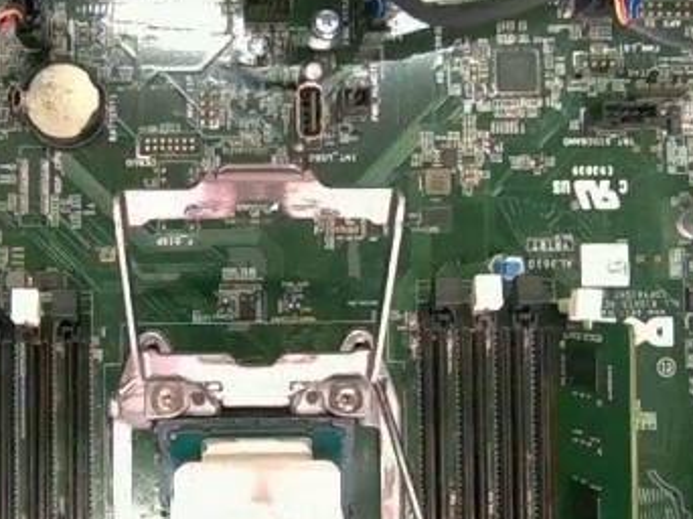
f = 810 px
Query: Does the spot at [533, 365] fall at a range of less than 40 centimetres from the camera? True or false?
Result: true
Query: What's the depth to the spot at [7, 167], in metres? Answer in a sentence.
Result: The distance between the lens and the spot at [7, 167] is 0.206 metres.
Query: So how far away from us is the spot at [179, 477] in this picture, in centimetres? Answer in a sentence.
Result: The spot at [179, 477] appears at a camera distance of 20.1 centimetres.
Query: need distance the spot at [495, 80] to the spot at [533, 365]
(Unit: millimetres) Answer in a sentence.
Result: The spot at [533, 365] lies at a distance from the spot at [495, 80] of about 77 millimetres.
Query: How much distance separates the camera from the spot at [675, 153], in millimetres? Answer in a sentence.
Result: From where the picture was taken, the spot at [675, 153] is about 232 millimetres away.
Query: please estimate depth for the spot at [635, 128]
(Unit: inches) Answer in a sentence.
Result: In camera coordinates, the spot at [635, 128] has a depth of 9.1 inches.
